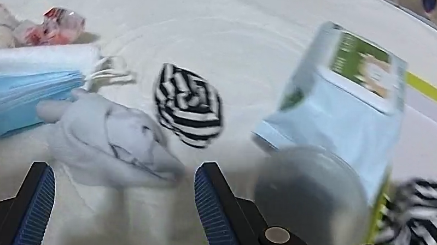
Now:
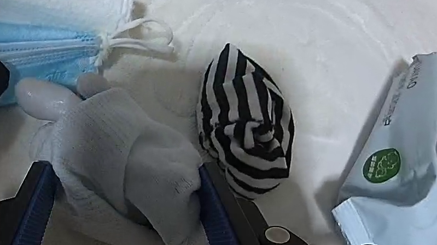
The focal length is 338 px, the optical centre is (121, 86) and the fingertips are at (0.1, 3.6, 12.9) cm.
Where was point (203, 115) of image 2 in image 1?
[156, 105]
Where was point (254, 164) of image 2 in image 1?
[190, 117]
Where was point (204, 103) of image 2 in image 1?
[155, 98]
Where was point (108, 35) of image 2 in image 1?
[88, 72]
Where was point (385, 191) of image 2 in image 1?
[292, 110]
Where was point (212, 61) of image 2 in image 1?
[157, 75]
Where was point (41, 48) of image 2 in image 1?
[48, 83]
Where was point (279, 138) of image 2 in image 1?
[208, 103]
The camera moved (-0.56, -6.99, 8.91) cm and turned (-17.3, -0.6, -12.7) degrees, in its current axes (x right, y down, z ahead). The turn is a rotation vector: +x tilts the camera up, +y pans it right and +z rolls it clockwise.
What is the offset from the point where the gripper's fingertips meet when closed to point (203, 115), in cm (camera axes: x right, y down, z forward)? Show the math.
In image 1: (156, 105)
Lens distortion: small
Without the rotation = (156, 105) rotated by (17.3, 0.6, 12.7) degrees = (167, 10)
Parallax in y = 10 − 115 = -105 px
Pixels from centre = 10 − 86 = -76 px
Depth = (focal length × move down − pixels from centre × move ahead) ÷ parallax = (338 × (-6.99) − (-76) × 8.91) ÷ (-105) = (-2362.62 − (-677.16)) ÷ (-105) = -1685.46 ÷ (-105) = 16.1 cm
Right of the camera = (x − centre x) × depth ÷ focal length = (203 − 121) × 16.1 ÷ 338 = 3.9 cm
Down from the camera = (y − centre y) × depth ÷ focal length = (115 − 86) × 16.1 ÷ 338 = 1.4 cm
From the fingertips = (right, down, depth) − fingertips = (3.9, 1.4, 16.1) − (0.1, 3.6, 12.9) = (3.8, -2.2, 3.2) cm
Between the fingers? no
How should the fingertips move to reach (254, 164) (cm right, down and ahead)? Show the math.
In image 1: (190, 117)
Lens distortion: noticeable, but triangulation still works here
Without the rotation = (190, 117) rotated by (17.3, 0.6, 12.7) degrees = (197, 30)
Parallax in y = 30 − 164 = -134 px
Pixels from centre = 30 − 86 = -56 px
Depth = (focal length × move down − pixels from centre × move ahead) ÷ parallax = (338 × (-6.99) − (-56) × 8.91) ÷ (-134) = (-2362.62 − (-498.96)) ÷ (-134) = -1863.66 ÷ (-134) = 13.9 cm
Right of the camera ≈ 5.9 cm
Down from the camera ≈ 3.5 cm
From the fingertips = (right, down, depth) − fingertips = (5.9, 3.5, 13.9) − (0.1, 3.6, 12.9) = (5.8, -0.1, 1.0) cm
Between the fingers? no
